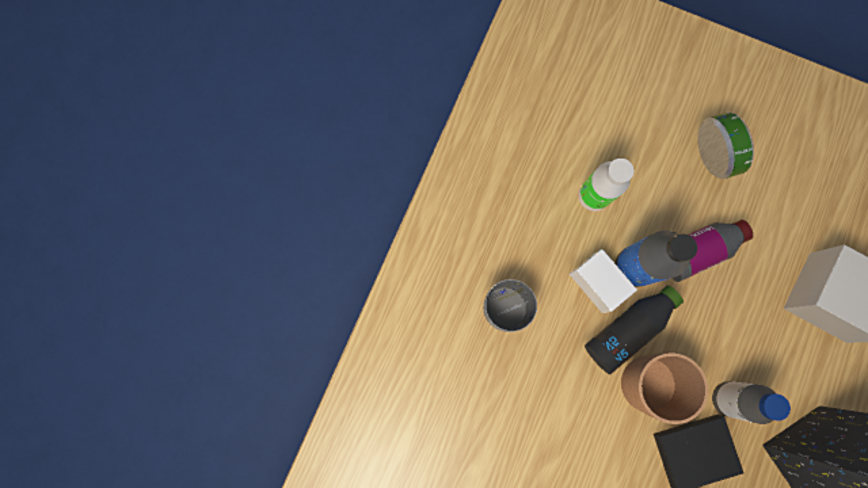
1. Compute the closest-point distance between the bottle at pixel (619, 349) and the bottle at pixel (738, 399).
106 mm
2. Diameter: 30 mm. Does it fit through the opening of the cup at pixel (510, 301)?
yes
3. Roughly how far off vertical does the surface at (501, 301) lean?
90 degrees
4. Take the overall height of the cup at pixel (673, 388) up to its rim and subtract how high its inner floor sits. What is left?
89 mm
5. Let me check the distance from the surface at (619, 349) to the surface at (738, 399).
150 mm
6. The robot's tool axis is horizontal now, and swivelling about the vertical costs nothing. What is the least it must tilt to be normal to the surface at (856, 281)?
90 degrees
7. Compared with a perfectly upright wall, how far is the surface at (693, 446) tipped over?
90 degrees
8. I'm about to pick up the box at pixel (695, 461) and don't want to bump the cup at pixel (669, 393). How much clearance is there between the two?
24 mm
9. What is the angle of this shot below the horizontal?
81 degrees
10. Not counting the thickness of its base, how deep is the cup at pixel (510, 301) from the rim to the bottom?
70 mm
